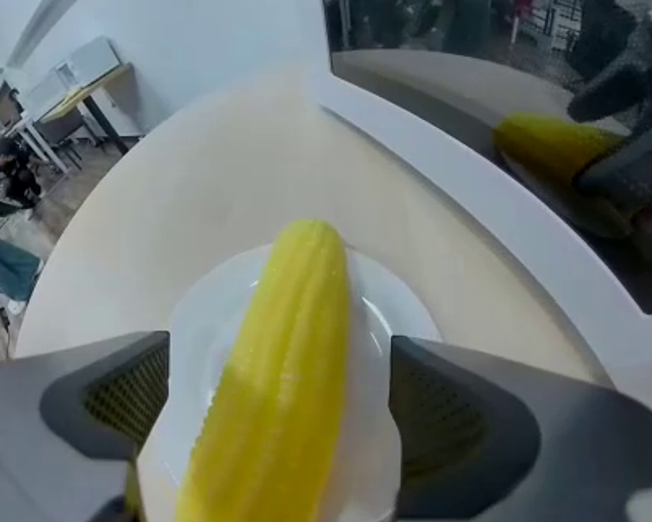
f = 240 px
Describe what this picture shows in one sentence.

A yellow ear of corn lies on a white plate on a pale tabletop, between the two jaws of a gripper.

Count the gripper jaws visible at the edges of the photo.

Two

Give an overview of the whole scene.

A yellow corn cob rests on a round white plate on a light-coloured surface with a curved edge, with a grey gripper jaw on either side. At the upper right is a white-framed dark panel reflecting the corn and the gripper. In the background at the upper left are a table, chairs and a pale wall.

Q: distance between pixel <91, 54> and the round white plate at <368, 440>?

2058 millimetres

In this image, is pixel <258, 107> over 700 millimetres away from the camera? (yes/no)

no

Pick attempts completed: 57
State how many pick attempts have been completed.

57 pick attempts have been completed.

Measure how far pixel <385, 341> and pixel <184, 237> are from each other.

164 millimetres

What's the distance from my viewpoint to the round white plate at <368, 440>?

109 millimetres

